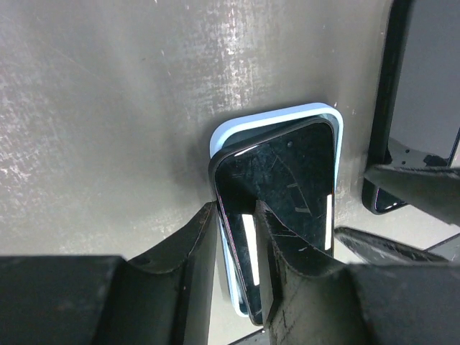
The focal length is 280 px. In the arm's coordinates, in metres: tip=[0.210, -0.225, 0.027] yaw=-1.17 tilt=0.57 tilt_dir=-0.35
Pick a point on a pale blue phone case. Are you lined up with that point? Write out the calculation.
Pale blue phone case: at (277, 116)
Going straight down, the gripper lands at: (235, 209)
Error right in the image ~ 0.025 m
Error up in the image ~ 0.046 m
Image right, in the arm's axes = (cos(yaw), sin(yaw)) = (cos(-1.17), sin(-1.17)) = (0.390, -0.921)
Image up, in the arm's axes = (-sin(yaw), cos(yaw)) = (0.921, 0.390)
Move = error right * image right + error up * image up = 0.025 * (0.390, -0.921) + 0.046 * (0.921, 0.390) = (0.052, -0.005) m
New position = tip + move = (0.210, -0.225) + (0.052, -0.005) = (0.262, -0.230) m
Length of the move = sqrt(0.052**2 + (-0.005)**2) = 0.052 m
Lined up (within 0.02 m)? 0.052 >= 0.02, so no
